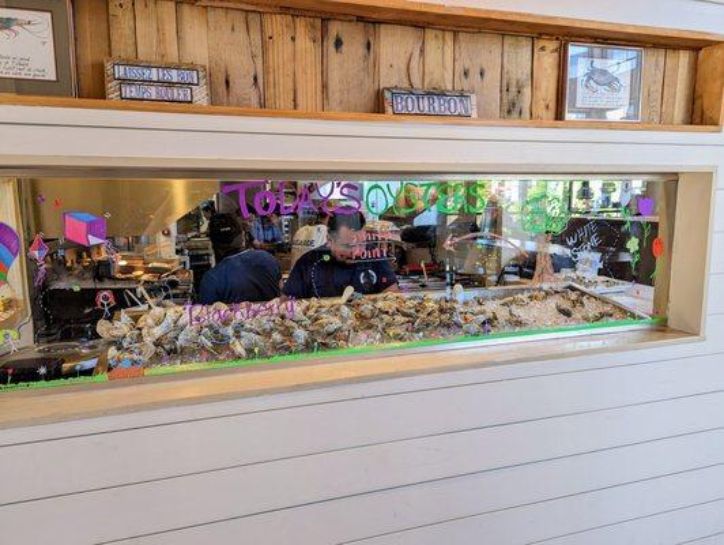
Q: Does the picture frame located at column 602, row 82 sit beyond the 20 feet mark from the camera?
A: nope
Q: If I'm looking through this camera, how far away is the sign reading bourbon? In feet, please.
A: 8.1
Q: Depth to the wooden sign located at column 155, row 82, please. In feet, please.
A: 7.1
